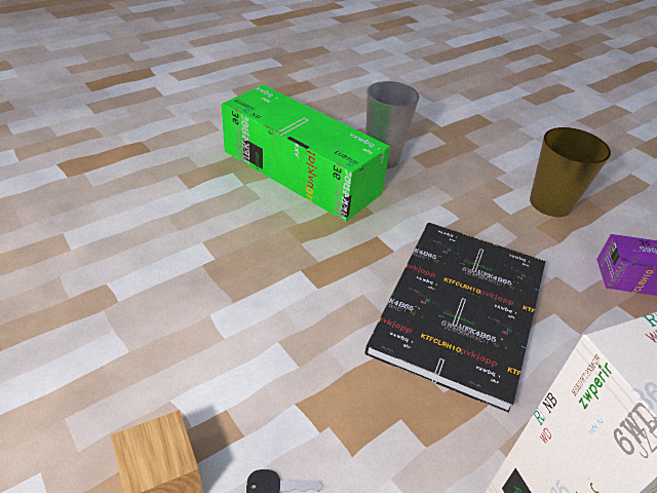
What's the camera's distance to the cup at x=564, y=173, in inches? Digits only.
=> 25.1
What's the camera's distance to the box at x=305, y=150, in inches? Digits only.
=> 24.9
What's the camera's distance to the book at x=461, y=315, in inches? Digits only.
=> 21.3
What's the camera's distance to pixel x=520, y=103, in inches? Digits only.
=> 35.4
What's the camera's distance to pixel x=573, y=302, in inches? Digits only.
=> 23.0
What's the camera's distance to pixel x=456, y=315, in inches? Digits only.
=> 21.3
